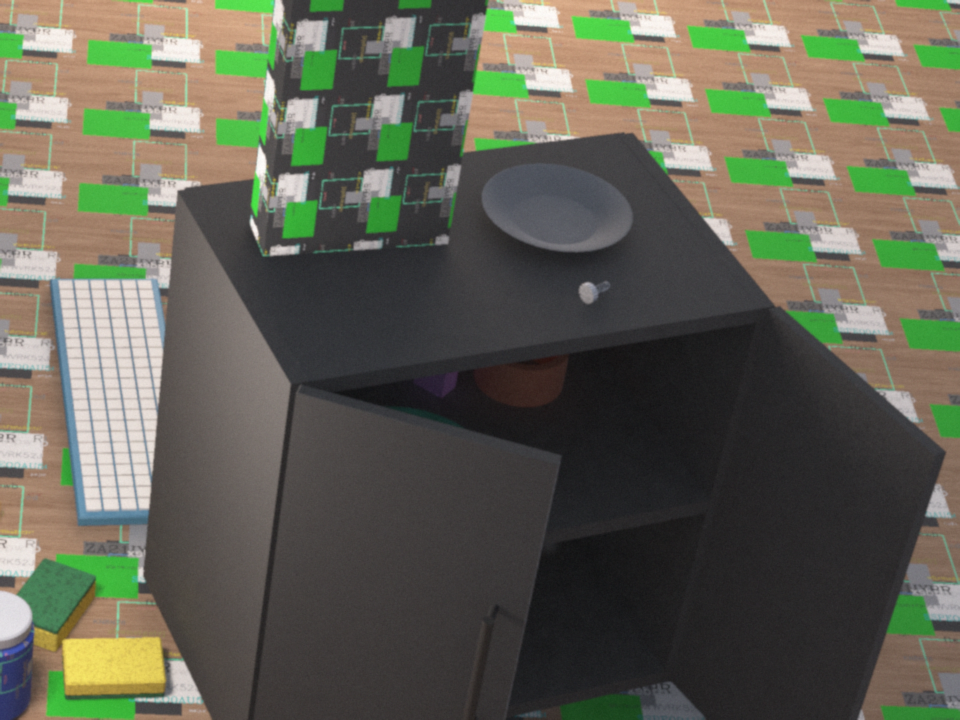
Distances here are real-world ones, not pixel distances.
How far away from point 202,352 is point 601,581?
0.599 meters

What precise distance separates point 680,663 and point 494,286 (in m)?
0.535

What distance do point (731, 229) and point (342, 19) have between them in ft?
4.209

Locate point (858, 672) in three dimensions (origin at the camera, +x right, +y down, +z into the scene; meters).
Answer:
(0.362, 0.299, 2.490)

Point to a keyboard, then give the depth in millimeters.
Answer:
[110,392], 2981 millimeters

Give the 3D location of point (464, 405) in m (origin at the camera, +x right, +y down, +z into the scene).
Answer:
(-0.016, 0.047, 2.667)

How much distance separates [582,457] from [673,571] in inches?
6.68

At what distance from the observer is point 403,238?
244.5 cm

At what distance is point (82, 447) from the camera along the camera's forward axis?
2.898 meters

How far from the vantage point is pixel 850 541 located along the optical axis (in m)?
2.448

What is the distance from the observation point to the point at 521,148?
2618mm

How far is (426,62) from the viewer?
2.327 metres

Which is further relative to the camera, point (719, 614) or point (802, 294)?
point (802, 294)

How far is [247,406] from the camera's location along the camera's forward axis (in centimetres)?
237.8

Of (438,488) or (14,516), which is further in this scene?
(14,516)

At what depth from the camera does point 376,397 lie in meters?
2.656

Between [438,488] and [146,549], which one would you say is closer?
[438,488]

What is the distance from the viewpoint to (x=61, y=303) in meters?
3.099
